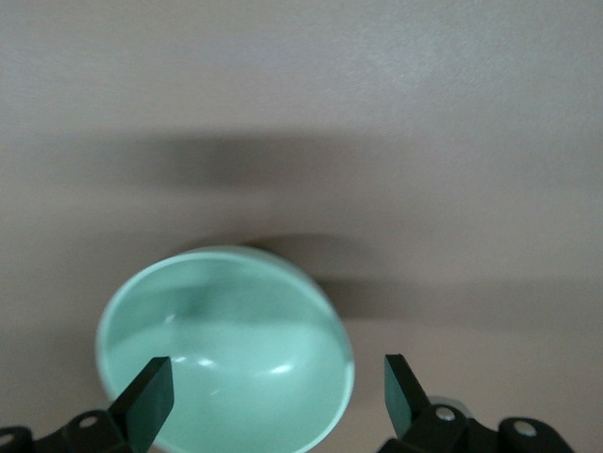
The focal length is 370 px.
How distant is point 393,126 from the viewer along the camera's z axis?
0.197 metres

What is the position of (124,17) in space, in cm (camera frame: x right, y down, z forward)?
(-9.4, -11.0, 18.9)

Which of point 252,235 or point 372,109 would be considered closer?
point 372,109

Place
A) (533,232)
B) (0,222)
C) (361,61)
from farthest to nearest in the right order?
(0,222) > (533,232) > (361,61)

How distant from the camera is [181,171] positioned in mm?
212

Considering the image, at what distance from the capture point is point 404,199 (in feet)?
0.683

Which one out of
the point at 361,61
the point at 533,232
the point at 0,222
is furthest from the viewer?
the point at 0,222

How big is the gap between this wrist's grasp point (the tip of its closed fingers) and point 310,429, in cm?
6.6

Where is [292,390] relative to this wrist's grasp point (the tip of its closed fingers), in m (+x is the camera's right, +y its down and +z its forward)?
(0.004, 0.042, 0.064)

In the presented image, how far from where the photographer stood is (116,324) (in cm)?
20.5

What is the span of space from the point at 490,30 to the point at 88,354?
0.320 m

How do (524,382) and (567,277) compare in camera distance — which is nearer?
(567,277)

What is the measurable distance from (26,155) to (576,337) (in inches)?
13.97

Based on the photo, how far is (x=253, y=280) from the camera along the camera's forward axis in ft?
0.739

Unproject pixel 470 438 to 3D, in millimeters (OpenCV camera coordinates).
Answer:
(45, 57, 98)

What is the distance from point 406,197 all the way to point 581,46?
111 millimetres

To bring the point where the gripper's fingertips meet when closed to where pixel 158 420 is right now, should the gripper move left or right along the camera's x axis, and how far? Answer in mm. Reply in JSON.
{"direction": "left", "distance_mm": 44}

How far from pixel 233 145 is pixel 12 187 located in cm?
14.3

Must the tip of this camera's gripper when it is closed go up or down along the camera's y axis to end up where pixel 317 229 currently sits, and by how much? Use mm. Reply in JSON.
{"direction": "up", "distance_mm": 59}

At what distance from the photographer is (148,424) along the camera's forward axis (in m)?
0.126

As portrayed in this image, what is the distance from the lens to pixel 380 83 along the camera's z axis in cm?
19.0

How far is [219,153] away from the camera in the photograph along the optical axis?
208 mm

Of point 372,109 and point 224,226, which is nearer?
point 372,109

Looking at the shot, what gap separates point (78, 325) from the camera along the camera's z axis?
0.251 m

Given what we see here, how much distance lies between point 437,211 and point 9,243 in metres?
0.270

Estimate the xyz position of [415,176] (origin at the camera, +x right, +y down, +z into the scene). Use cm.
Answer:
(6.3, -2.9, 20.4)

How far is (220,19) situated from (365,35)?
0.246 feet
